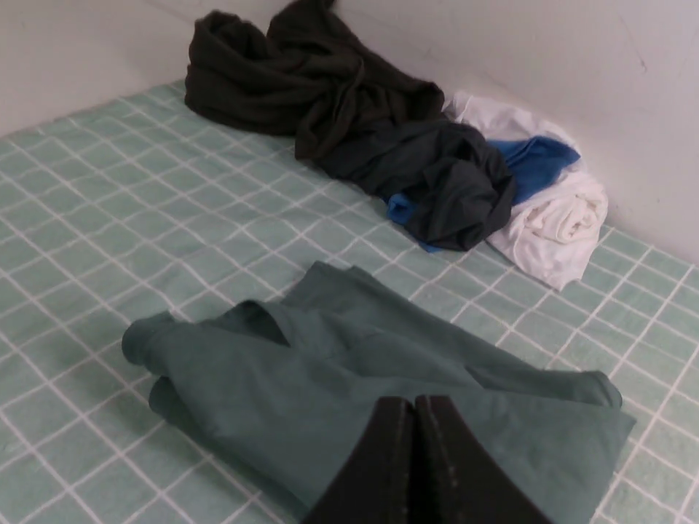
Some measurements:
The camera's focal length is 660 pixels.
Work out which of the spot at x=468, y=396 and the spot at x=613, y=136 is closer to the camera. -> The spot at x=468, y=396.
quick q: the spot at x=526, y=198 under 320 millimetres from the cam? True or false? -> False.
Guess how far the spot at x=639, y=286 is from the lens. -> Approximately 698 millimetres.
